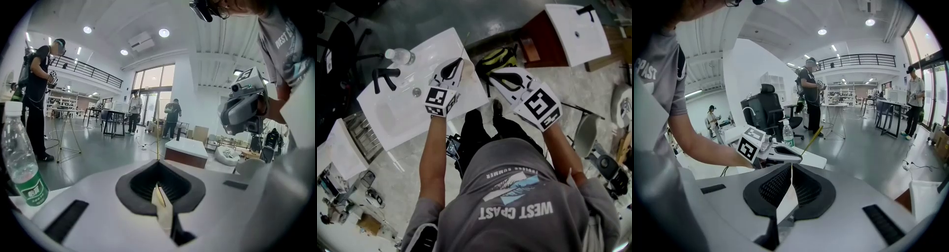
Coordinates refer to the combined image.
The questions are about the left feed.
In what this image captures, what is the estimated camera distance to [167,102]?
419.9cm

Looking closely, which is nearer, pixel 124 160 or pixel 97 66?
pixel 124 160

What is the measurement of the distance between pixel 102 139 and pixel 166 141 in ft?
6.414

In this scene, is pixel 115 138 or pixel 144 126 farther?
pixel 144 126

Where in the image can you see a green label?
(33, 190)

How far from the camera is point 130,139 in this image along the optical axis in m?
2.102

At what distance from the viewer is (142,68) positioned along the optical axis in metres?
4.894

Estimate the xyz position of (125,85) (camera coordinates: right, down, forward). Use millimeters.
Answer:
(-2642, -3269, 5461)

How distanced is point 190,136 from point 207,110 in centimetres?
142.0

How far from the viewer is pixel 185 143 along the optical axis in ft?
2.741

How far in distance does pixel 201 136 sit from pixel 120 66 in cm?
757.4

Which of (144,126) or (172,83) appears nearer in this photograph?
(172,83)

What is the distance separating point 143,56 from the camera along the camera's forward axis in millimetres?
4077

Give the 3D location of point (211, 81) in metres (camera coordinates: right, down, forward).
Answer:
(2.192, -1.762, 2.369)

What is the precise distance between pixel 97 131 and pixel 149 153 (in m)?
1.939

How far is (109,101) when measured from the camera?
6.635 metres

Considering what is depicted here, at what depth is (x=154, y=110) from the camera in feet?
15.016

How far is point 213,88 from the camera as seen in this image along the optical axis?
8.840ft
